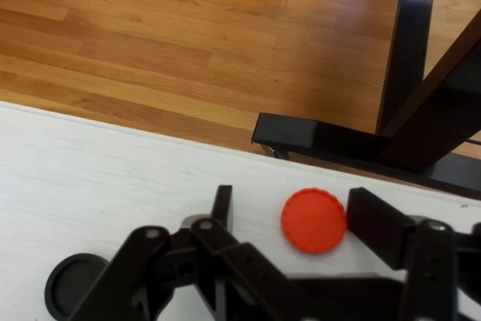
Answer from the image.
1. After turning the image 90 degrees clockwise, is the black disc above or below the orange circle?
above
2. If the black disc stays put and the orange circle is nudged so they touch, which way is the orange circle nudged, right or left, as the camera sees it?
left
